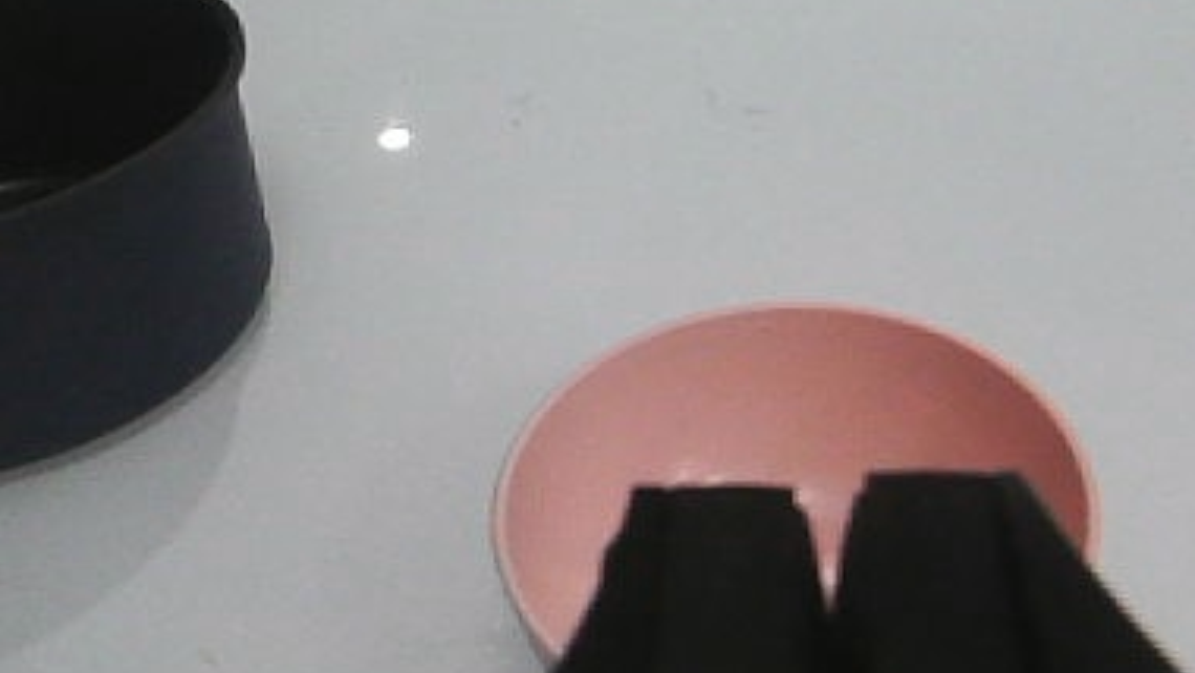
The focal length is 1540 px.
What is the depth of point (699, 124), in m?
0.593
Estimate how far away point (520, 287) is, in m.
0.506
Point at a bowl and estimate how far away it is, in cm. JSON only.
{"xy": [797, 397], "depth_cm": 41.0}
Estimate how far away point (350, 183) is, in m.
0.557
